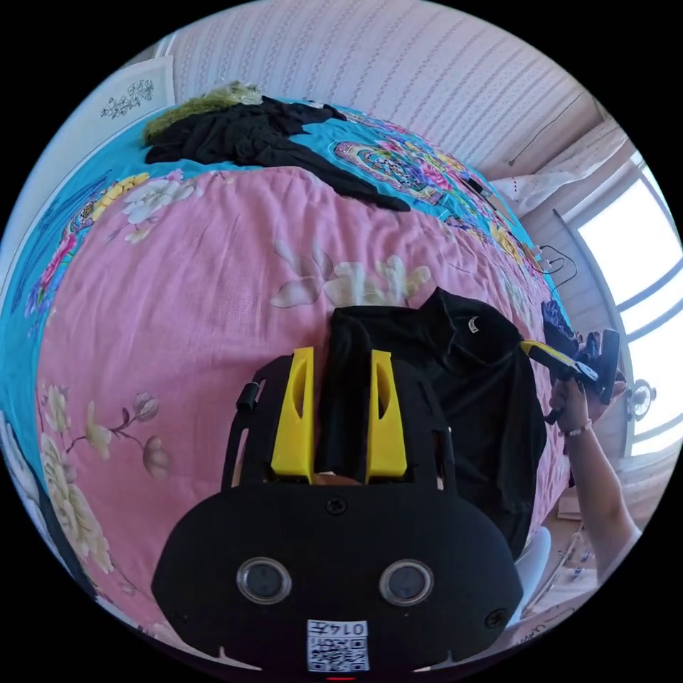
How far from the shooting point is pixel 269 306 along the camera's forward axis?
17.1cm

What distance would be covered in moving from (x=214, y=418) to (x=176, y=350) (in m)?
0.07

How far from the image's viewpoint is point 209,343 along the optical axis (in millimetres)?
145

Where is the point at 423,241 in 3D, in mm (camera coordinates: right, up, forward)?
(128, 169, 278)

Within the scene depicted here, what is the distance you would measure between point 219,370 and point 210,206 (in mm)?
216

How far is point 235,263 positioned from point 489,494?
1.391 ft

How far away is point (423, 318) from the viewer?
0.657 feet

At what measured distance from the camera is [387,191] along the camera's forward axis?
12.58 inches

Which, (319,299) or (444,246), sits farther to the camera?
(444,246)

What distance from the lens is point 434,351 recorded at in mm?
200

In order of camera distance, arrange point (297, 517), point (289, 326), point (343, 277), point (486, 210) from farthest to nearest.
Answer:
point (486, 210) > point (343, 277) > point (289, 326) > point (297, 517)

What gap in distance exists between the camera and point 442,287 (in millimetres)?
255

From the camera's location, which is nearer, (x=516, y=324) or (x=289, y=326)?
(x=289, y=326)

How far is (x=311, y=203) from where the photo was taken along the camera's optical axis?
0.23m

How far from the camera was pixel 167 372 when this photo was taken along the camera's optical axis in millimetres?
126

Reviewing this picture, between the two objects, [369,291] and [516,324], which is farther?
[516,324]

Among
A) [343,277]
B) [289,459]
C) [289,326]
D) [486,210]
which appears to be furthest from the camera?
[486,210]

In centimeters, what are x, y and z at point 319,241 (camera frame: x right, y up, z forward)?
(-2.7, 12.3, 21.3)

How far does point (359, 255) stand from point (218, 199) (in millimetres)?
209

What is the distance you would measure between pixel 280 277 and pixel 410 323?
5.46 inches

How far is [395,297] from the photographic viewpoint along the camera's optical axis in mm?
226

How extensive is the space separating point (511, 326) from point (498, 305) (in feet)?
0.38

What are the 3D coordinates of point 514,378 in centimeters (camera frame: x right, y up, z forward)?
(29.8, -5.4, 27.0)
